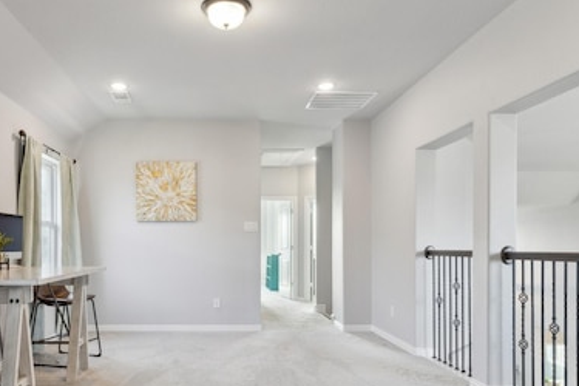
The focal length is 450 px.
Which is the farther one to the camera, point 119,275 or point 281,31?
point 119,275

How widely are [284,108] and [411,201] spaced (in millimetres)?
1681

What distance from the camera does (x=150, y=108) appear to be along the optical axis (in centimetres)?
497

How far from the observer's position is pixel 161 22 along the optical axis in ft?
10.1

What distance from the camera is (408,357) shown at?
4.24 meters

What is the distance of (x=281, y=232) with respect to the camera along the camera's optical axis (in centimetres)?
1007

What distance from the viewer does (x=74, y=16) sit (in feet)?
9.60

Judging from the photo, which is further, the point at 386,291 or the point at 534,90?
the point at 386,291

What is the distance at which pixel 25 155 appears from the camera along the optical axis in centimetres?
380

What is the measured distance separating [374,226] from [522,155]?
9.67ft

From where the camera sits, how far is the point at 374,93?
477 centimetres

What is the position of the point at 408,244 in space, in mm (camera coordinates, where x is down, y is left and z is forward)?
(530, -1137, 4641)

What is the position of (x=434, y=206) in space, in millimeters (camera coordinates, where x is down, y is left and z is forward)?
(150, -1348, 4587)

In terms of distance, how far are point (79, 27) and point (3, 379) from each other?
2.34m

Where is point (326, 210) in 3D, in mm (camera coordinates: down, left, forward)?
(298, -531, 7116)

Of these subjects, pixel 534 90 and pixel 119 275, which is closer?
pixel 534 90

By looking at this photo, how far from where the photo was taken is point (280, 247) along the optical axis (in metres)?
10.1

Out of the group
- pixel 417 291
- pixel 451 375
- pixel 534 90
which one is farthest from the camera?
pixel 417 291

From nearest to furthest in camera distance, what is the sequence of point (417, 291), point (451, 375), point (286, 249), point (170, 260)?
point (451, 375), point (417, 291), point (170, 260), point (286, 249)

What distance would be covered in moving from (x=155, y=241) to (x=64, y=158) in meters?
1.41

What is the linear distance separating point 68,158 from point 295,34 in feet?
9.88

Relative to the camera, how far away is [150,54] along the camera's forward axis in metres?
3.59

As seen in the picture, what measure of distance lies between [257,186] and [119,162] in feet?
5.56
